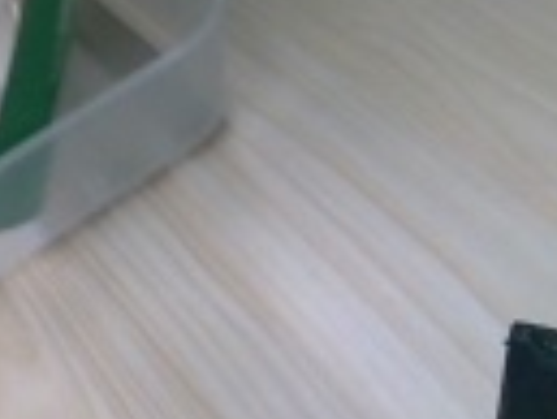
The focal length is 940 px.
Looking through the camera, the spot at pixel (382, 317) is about 27 centimeters away.
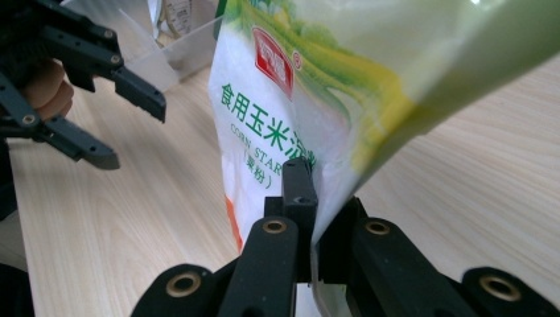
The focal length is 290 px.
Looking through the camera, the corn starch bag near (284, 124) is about 12 centimeters away.
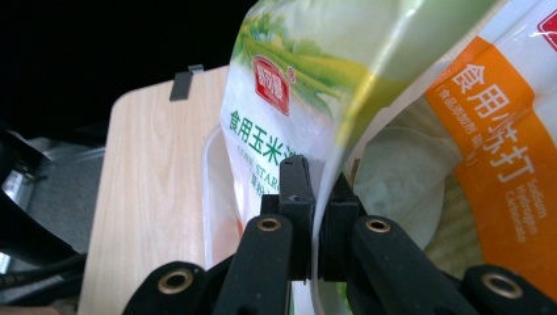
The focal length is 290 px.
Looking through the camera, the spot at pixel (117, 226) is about 26 centimeters away.
